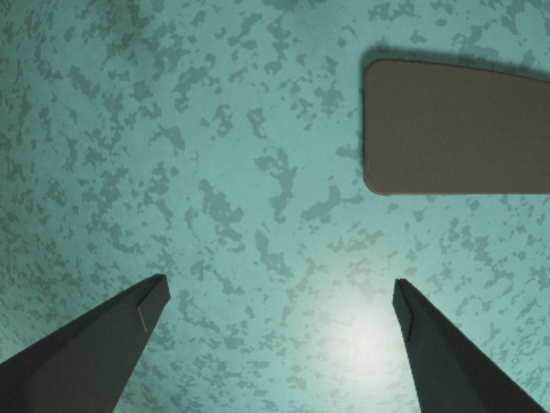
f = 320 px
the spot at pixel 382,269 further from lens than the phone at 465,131 yes
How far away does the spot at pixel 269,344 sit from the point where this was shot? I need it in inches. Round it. 8 inches
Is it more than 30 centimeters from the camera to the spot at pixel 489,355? no
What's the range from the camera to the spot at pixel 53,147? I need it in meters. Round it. 0.18 meters
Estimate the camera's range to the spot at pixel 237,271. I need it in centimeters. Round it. 19 centimeters
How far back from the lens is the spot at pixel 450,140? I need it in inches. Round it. 6 inches
